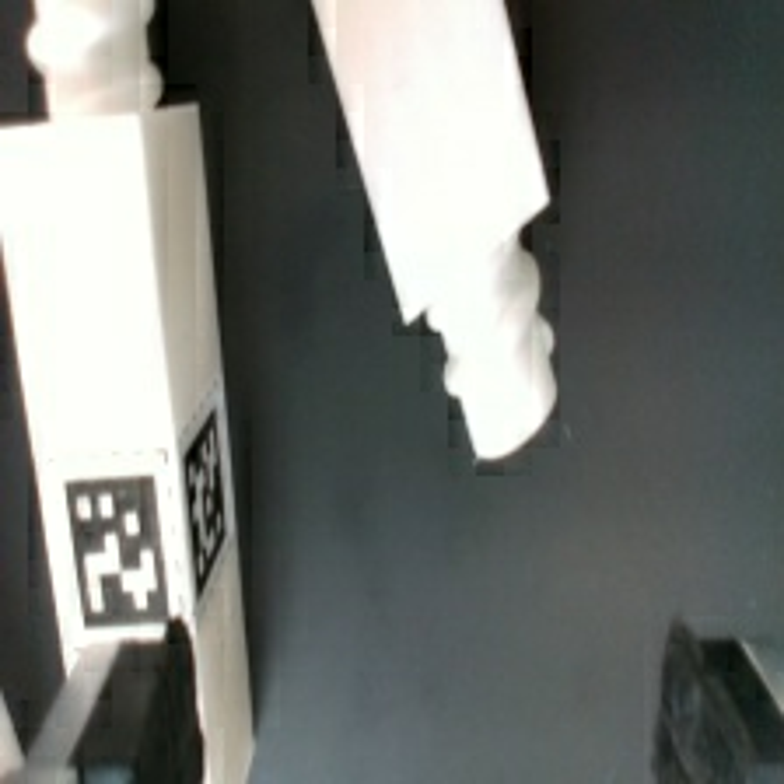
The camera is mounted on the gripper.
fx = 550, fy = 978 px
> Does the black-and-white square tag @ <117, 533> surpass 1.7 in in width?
Nope.
